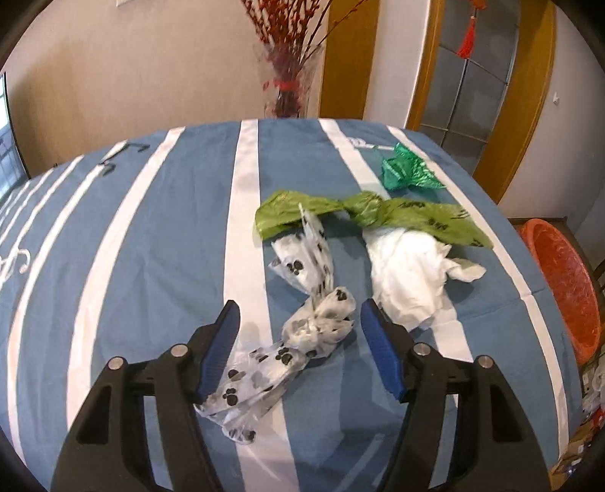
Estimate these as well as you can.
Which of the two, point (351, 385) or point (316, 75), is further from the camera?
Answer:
point (316, 75)
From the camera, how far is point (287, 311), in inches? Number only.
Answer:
5.5
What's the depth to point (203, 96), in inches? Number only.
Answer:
23.5
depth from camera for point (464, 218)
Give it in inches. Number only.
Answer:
6.4
